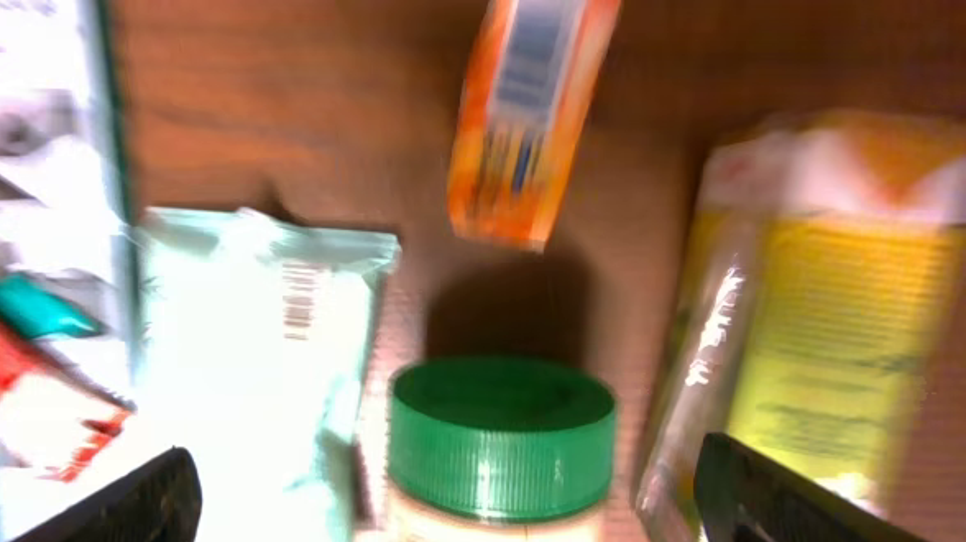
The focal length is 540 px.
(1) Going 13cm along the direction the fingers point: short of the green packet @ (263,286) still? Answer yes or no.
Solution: no
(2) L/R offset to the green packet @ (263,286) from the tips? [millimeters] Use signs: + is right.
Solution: -53
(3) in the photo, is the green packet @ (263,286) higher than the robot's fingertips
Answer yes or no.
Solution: yes
